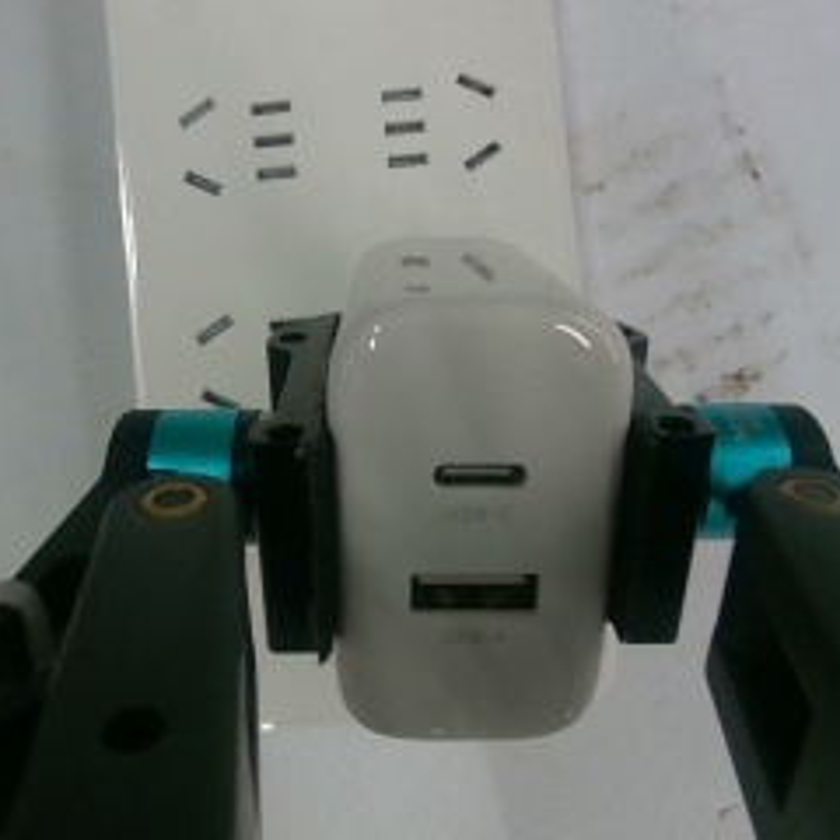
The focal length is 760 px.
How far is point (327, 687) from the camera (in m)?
0.140
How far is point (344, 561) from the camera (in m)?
0.092
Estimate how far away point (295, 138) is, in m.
0.146
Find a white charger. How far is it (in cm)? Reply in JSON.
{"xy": [470, 509], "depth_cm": 8.7}
